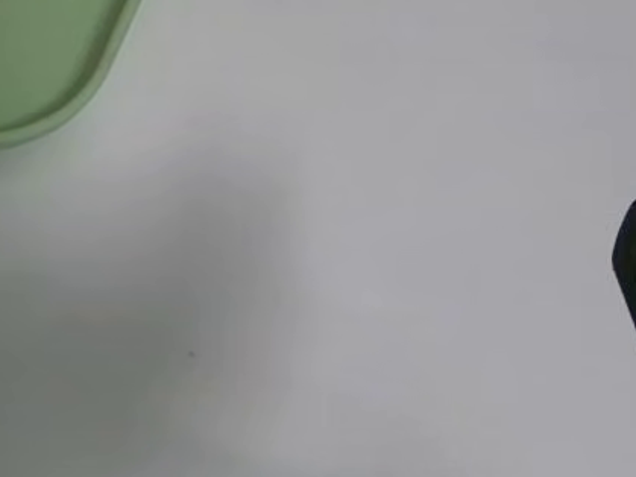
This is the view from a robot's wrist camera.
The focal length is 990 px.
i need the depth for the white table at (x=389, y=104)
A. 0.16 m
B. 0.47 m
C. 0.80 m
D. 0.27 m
D

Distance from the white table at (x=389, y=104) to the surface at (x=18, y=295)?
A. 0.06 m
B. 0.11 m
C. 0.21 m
B

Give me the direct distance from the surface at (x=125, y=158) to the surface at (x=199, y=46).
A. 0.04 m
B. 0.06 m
A

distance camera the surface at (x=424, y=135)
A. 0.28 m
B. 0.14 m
A

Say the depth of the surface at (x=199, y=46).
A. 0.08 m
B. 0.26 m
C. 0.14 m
B

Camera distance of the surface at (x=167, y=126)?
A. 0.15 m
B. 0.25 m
B

